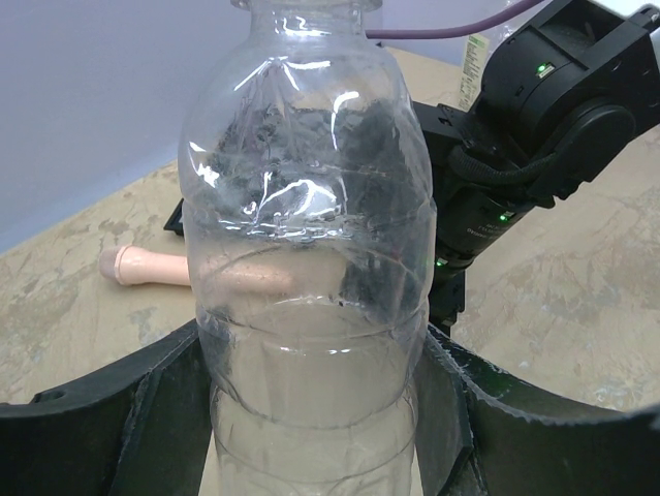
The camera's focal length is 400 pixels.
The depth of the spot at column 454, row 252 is 26.9 centimeters.
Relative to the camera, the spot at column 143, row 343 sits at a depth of 43.6 centimeters.
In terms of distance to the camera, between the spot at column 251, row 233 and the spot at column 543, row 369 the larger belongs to the spot at column 543, row 369.
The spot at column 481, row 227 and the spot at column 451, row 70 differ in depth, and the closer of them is the spot at column 481, row 227.
